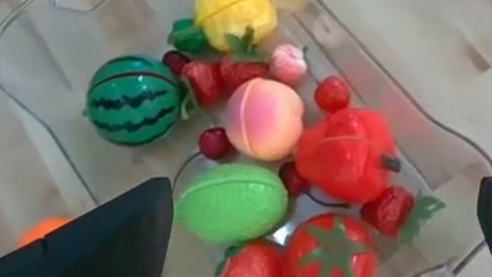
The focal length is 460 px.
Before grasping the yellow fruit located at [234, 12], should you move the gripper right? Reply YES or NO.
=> NO.
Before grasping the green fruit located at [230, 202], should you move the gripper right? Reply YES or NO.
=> NO.
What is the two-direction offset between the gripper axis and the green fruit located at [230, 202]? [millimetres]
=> The alignment correction needed for the green fruit located at [230, 202] in the tool frame is 50 millimetres left and 89 millimetres down.
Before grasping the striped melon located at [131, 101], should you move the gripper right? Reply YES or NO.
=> NO.
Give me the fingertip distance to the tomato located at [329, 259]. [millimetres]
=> About 165 millimetres from the tomato located at [329, 259].
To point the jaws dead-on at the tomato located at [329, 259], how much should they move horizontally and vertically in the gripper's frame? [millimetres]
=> To center the tomato located at [329, 259] on the tool axis, the gripper moves 8 millimetres right and 111 millimetres down.
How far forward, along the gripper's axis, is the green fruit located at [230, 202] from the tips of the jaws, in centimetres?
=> 14.8 centimetres along the approach axis.
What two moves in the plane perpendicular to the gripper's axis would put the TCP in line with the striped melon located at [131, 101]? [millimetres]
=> Move the gripper 115 millimetres left and 37 millimetres down.
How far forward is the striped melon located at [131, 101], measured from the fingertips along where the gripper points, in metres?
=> 0.183 metres.
